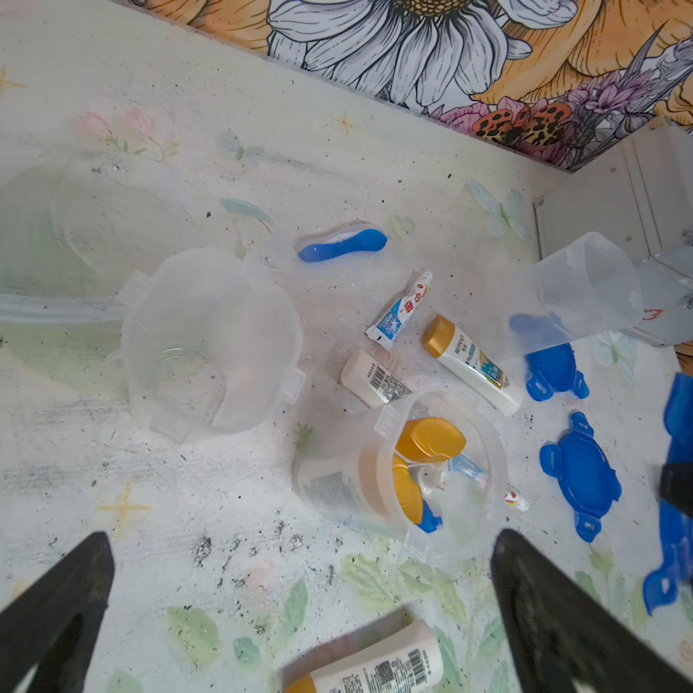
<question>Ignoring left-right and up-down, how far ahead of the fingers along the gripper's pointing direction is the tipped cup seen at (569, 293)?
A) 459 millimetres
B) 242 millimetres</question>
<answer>B</answer>
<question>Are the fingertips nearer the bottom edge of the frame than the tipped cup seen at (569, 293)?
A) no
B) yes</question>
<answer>B</answer>
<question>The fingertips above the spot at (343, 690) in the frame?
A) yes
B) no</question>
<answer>A</answer>
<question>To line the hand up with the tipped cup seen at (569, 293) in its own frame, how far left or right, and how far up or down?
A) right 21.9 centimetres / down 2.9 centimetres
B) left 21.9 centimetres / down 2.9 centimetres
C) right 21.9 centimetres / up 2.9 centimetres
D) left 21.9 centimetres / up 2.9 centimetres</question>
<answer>A</answer>
